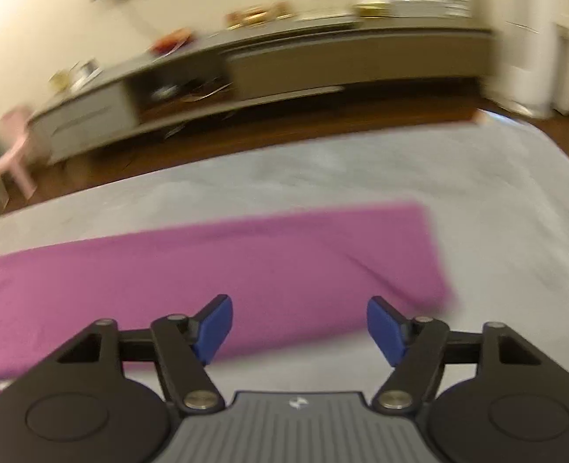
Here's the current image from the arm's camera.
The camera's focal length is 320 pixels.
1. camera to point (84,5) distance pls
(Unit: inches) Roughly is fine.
~47 inches
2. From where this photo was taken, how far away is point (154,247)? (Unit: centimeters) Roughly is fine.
~32 centimeters
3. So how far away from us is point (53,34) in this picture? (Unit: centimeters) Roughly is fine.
~127 centimeters
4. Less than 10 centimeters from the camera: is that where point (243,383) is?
No
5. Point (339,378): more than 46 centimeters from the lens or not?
No
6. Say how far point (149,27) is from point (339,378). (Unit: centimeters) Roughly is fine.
~178 centimeters
